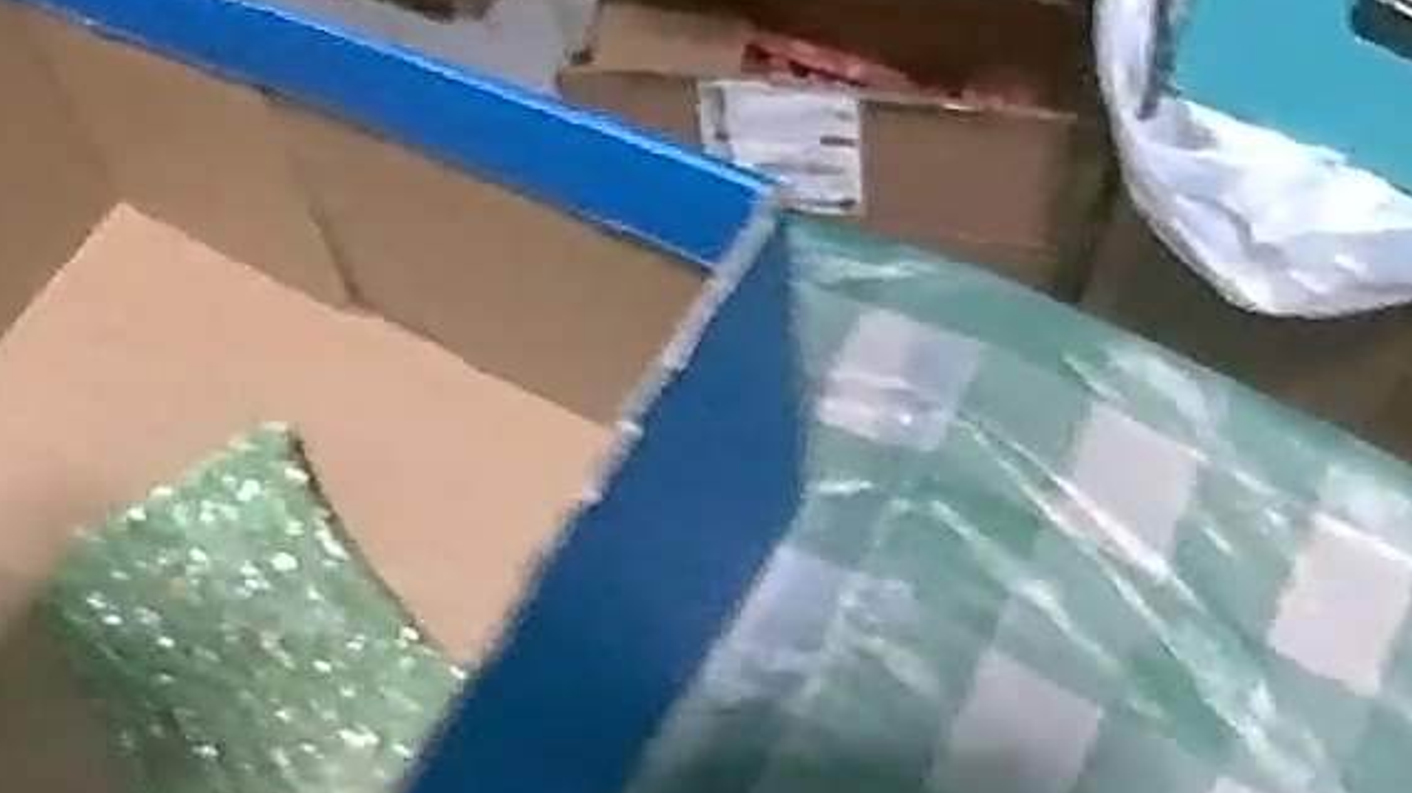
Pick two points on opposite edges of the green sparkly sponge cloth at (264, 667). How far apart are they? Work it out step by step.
Real size ≈ 7.0 cm
Endpoints: (119, 757), (390, 591)
Apparent size = √((390 - 119)² + (757 - 591)²) = 318 px
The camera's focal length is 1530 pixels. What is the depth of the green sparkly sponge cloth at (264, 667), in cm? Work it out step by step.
Depth = focal length × real size / apparent size = 1530 × 7.0 / 318 = 33.7 cm
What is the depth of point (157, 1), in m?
0.296
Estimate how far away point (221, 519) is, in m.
0.348
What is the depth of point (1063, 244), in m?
0.687
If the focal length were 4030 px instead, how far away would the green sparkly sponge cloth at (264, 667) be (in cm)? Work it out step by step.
Depth = focal length × real size / apparent size = 4030 × 7.0 / 318 = 88.7 cm
